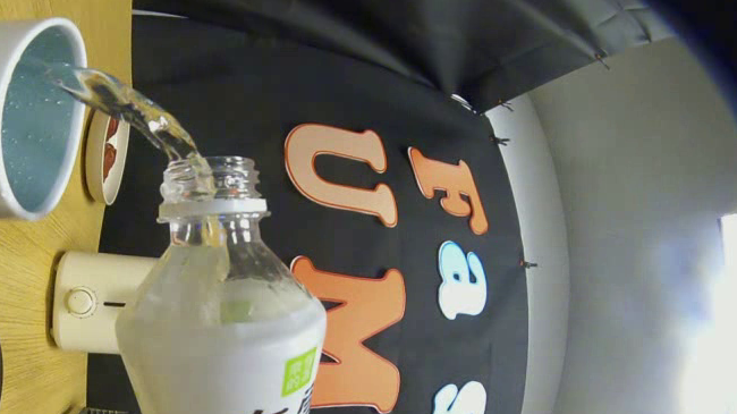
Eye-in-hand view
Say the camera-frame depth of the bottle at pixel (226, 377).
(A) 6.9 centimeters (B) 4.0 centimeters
A
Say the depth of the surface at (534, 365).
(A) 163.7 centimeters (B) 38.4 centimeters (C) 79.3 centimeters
A
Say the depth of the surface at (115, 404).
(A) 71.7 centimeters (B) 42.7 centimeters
B
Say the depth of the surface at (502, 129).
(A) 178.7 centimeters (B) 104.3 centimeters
A
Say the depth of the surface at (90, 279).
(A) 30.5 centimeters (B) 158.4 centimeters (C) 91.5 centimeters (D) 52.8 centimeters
A
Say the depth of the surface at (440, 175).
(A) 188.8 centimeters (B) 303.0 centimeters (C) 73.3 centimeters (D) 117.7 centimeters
D
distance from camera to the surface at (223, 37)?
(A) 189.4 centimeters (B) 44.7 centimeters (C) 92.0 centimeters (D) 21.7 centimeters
C
